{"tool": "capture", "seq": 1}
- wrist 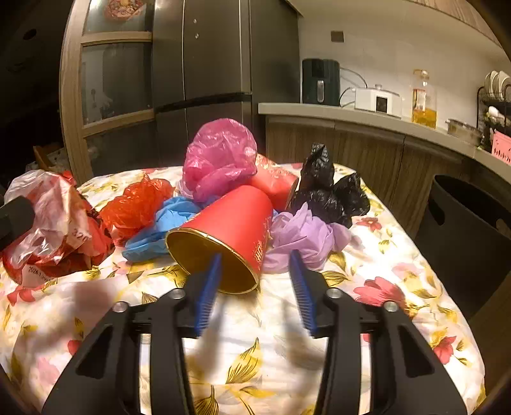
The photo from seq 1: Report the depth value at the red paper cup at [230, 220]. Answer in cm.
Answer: about 14.4 centimetres
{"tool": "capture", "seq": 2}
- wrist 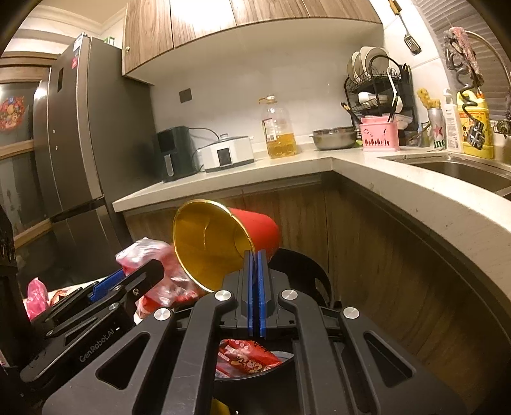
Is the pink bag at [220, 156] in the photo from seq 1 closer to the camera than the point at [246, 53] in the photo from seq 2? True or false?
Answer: true
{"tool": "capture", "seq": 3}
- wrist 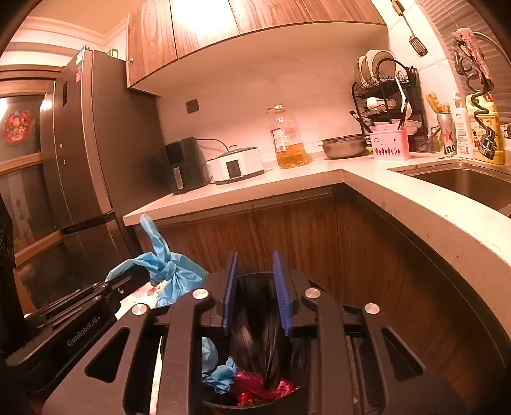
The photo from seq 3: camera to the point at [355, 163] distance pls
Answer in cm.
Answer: about 64.8 centimetres
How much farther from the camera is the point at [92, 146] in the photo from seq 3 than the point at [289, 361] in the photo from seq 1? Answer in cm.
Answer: 54.8 centimetres
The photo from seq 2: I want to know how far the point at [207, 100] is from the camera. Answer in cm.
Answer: about 113.1 centimetres
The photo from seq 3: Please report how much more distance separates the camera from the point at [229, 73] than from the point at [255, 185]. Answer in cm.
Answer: about 39.5 centimetres
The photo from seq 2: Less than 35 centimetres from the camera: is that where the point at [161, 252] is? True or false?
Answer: true
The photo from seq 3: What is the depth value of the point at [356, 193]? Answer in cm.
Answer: about 56.6 centimetres
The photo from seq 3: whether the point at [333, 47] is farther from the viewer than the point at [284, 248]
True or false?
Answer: true
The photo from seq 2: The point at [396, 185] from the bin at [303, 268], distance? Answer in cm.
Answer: about 19.2 centimetres
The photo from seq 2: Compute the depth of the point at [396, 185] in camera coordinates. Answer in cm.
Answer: about 24.4 centimetres
